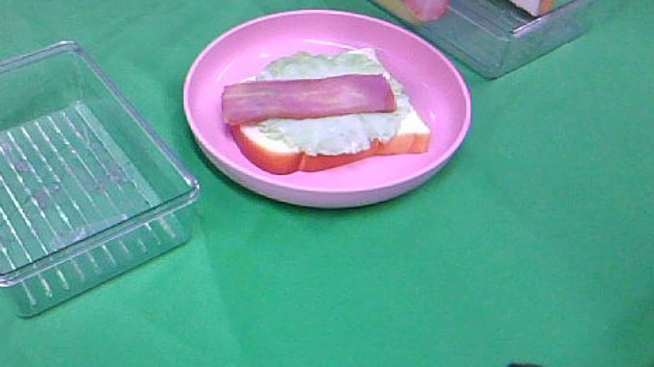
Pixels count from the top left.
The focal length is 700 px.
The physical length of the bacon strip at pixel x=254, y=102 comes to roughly 12.6cm.
